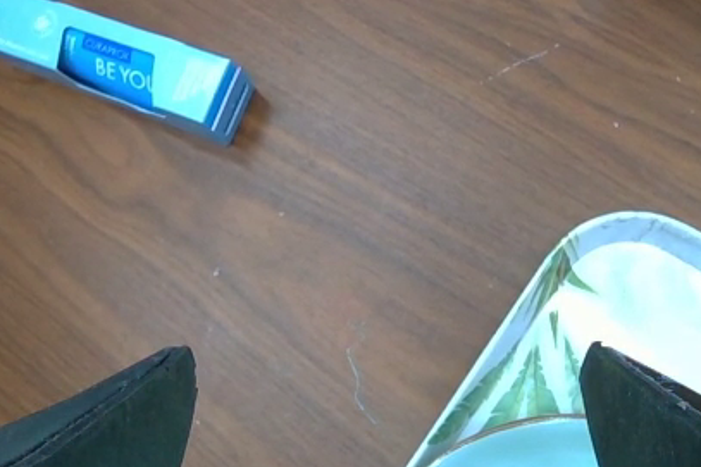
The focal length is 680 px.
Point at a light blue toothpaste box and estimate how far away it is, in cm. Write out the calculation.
Pixel: (155, 74)
Edge pixels: (99, 94), (127, 24)
Size in the image = sqrt((127 - 99)^2 + (94 - 24)^2) = 75 px
True size ≈ 4.2 cm
Depth = focal length * true size / size in the image = 680 * 4.2 / 75 = 38.1 cm
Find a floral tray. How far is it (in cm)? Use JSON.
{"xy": [641, 283], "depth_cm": 31.6}
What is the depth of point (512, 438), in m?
0.293
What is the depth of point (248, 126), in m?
0.374
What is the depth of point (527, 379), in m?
0.318
